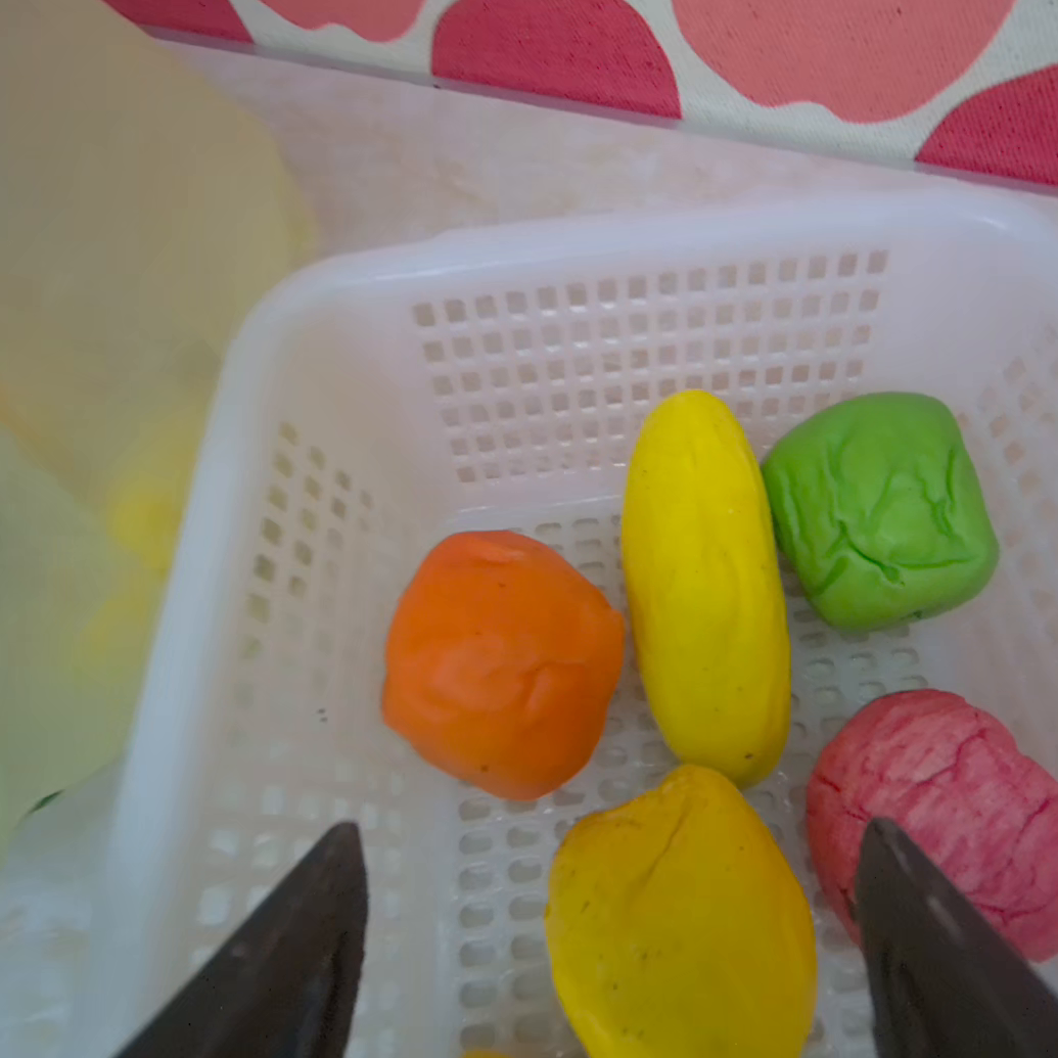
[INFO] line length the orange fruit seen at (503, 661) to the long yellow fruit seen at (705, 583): 6.4 cm.
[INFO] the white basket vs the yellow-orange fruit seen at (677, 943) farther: The white basket.
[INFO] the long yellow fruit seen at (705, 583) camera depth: 20.8 cm.
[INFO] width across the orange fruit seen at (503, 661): 6.7 cm.
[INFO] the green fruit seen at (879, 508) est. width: 6.4 cm.
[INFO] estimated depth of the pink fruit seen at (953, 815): 16.7 cm.
